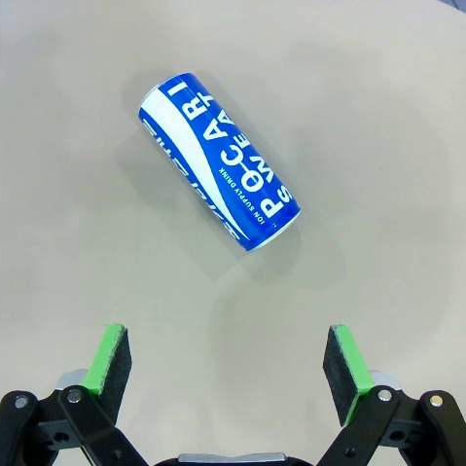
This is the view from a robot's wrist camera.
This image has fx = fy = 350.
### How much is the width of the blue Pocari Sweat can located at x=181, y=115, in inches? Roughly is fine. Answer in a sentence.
In reality, the blue Pocari Sweat can located at x=181, y=115 is 2 in wide.

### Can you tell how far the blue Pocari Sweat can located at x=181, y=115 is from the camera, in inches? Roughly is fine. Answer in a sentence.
Looking through the camera, the blue Pocari Sweat can located at x=181, y=115 is about 9 in away.

